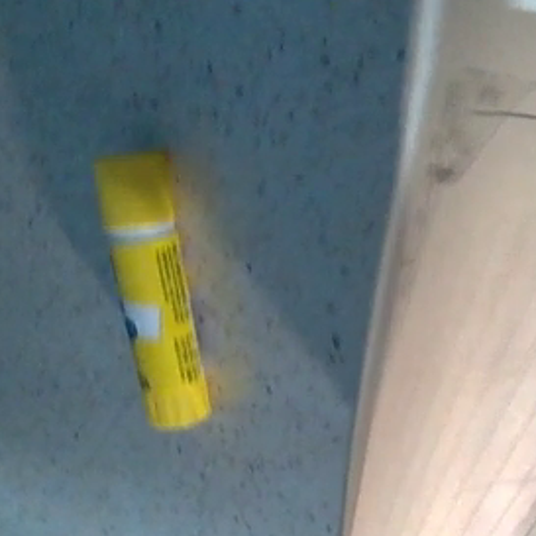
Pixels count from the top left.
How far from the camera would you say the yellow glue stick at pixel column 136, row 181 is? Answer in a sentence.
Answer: That's 10.2 inches.
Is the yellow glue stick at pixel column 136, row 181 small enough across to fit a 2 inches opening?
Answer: yep
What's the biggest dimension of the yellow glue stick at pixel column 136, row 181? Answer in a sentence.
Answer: I make the yellow glue stick at pixel column 136, row 181 about 3.9 inches.
